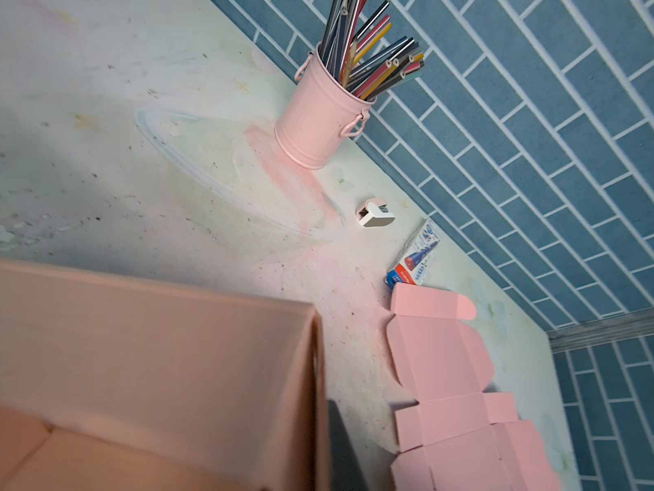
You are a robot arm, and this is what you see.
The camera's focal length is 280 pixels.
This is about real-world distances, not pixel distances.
**Question:** How far is pixel (335, 259) from pixel (453, 28)? No need to be exact.
**Answer:** 363 millimetres.

**Question:** How far back is pixel (446, 261) relative to pixel (489, 24), as seen by the camera? No need to be exact.
**Answer:** 121 millimetres.

**Question:** What depth does the camera see pixel (353, 387) at? No need to be exact.
**Answer:** 291 millimetres.

**Question:** Check: pixel (147, 86) nearer than 150 millimetres to camera? (yes/no)
**Answer:** No.

**Question:** How far away does pixel (453, 28) sit from the point where this was shot? No need to be exact.
**Answer:** 429 millimetres.

**Question:** I wonder if pixel (335, 259) is further away from the camera than pixel (520, 154). (yes/no)
**Answer:** No.

**Question:** need distance pixel (520, 154) to pixel (147, 86)
No need to be exact.
**Answer:** 562 millimetres.

